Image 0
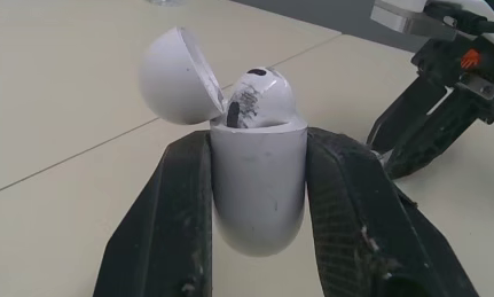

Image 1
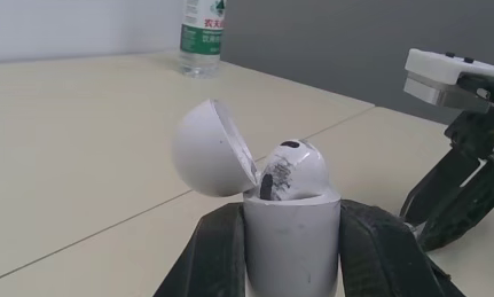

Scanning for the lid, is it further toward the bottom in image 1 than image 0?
yes
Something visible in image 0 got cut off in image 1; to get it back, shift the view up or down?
down
